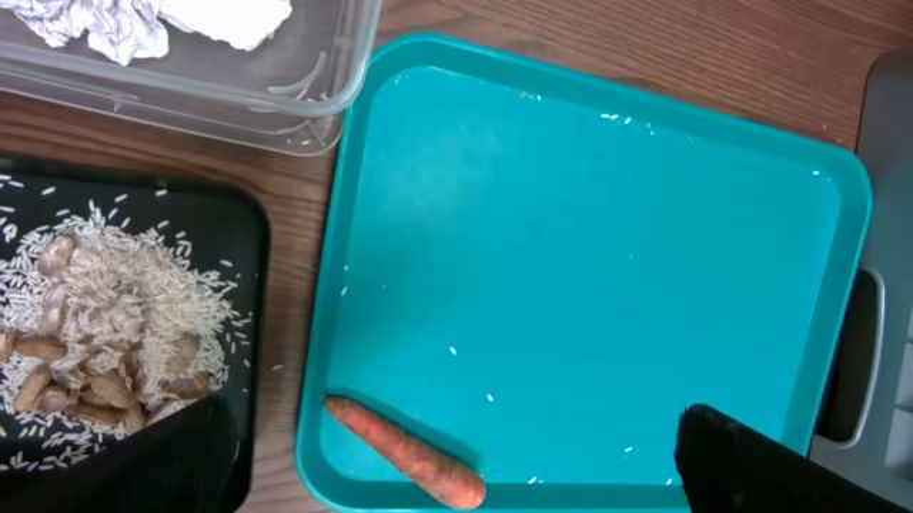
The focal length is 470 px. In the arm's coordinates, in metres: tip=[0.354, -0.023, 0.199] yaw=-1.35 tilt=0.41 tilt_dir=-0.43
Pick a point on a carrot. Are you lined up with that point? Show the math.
Carrot: pixel (445, 478)
Going straight down, the gripper lands at: (373, 269)
Gap right in the picture: about 0.041 m
Gap up in the picture: about -0.134 m
Picture right, in the arm's axes = (cos(yaw), sin(yaw)) = (cos(-1.35), sin(-1.35)) = (0.219, -0.976)
Picture up, in the arm's axes = (-sin(yaw), cos(yaw)) = (0.976, 0.219)
Move = gap right * picture right + gap up * picture up = 0.041 * (0.219, -0.976) + (-0.134) * (0.976, 0.219) = (-0.122, -0.069) m
New position = tip + move = (0.354, -0.023) + (-0.122, -0.069) = (0.232, -0.092) m
Length of the move = sqrt((-0.122)^2 + (-0.069)^2) = 0.140 m
Lined up (within 0.02 m)? 0.140 >= 0.02, so no
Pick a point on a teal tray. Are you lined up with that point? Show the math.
Teal tray: pixel (594, 242)
Going straight down, the gripper lands at: (373, 269)
Gap right in the picture: about 0.153 m
Gap up in the picture: about 0.014 m
Picture right, in the arm's axes = (cos(yaw), sin(yaw)) = (cos(-1.35), sin(-1.35)) = (0.219, -0.976)
Picture up, in the arm's axes = (-sin(yaw), cos(yaw)) = (0.976, 0.219)
Move = gap right * picture right + gap up * picture up = 0.153 * (0.219, -0.976) + 0.014 * (0.976, 0.219) = (0.047, -0.146) m
New position = tip + move = (0.354, -0.023) + (0.047, -0.146) = (0.401, -0.169) m
Length of the move = sqrt(0.047^2 + (-0.146)^2) = 0.153 m
Lined up (within 0.02 m)? 0.153 >= 0.02, so no
